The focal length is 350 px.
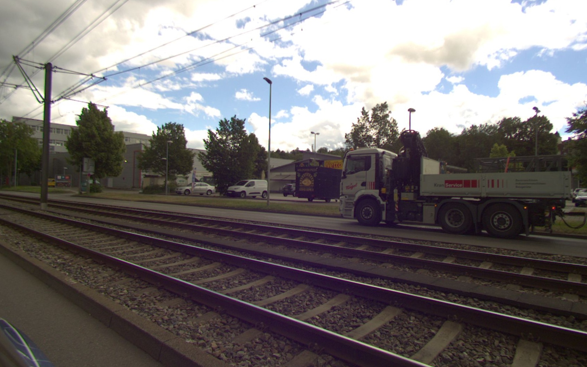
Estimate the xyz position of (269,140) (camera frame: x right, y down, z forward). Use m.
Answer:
(-1.58, -2.73, 22.66)

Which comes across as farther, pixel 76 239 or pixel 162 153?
pixel 162 153

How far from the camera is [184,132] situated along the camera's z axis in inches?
1782

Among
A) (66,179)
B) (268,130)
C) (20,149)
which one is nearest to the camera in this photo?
(268,130)

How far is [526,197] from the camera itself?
992cm

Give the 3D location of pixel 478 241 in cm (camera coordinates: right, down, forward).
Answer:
(514, 156, 956)

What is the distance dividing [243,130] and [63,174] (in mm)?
42722

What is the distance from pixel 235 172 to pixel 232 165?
79 cm

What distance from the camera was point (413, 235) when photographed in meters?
10.4

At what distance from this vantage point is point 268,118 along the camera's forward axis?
74.4 ft

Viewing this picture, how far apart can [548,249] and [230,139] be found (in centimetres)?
2995

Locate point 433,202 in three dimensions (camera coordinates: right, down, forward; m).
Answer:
(4.80, 0.62, 11.76)

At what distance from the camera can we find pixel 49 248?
7.33m

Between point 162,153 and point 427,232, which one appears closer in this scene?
point 427,232

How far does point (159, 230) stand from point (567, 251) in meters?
10.5

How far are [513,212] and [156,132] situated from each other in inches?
1604

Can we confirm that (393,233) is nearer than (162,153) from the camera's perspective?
Yes

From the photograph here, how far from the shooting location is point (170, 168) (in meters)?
42.6

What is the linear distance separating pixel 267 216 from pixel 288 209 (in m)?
2.69

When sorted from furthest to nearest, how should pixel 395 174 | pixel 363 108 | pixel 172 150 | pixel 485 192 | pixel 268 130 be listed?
pixel 172 150 > pixel 363 108 > pixel 268 130 > pixel 395 174 > pixel 485 192

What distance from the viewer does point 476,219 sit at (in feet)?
36.1

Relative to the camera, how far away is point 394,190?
12666 mm

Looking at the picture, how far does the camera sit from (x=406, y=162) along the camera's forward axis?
13.4 metres
